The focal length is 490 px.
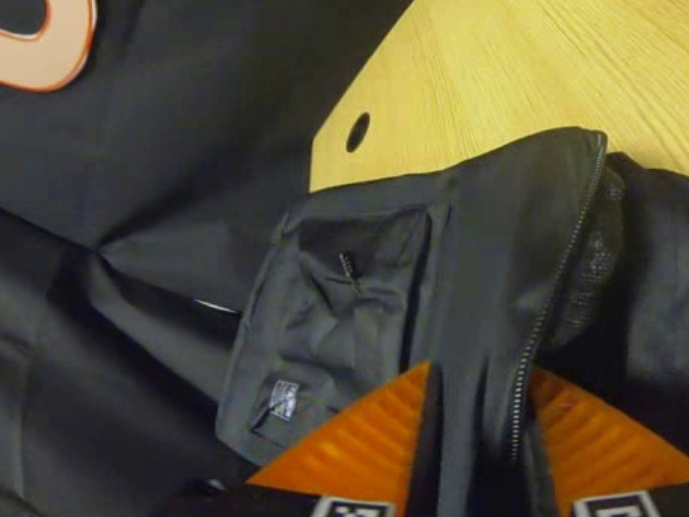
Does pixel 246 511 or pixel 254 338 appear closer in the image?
pixel 246 511

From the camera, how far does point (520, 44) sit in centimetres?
33.2

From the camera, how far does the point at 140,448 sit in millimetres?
772

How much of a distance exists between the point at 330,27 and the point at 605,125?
1.587 feet

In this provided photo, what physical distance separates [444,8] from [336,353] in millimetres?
437

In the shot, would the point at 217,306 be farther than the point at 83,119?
Yes

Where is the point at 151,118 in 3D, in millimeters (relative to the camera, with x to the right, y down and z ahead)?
(-329, -240, 723)

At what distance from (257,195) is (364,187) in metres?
0.571

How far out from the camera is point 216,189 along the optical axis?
90.3 centimetres

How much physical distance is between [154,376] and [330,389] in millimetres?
713

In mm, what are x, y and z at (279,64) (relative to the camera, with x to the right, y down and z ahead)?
(-106, -313, 649)

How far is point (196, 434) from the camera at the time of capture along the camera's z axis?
32.29 inches

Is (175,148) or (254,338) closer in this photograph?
(254,338)

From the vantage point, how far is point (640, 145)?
0.709 feet

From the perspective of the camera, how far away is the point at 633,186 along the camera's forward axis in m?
0.171

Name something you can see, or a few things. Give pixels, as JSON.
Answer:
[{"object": "schoolbag", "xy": [534, 287]}]

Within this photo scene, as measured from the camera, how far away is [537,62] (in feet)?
1.010

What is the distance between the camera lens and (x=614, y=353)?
153 mm
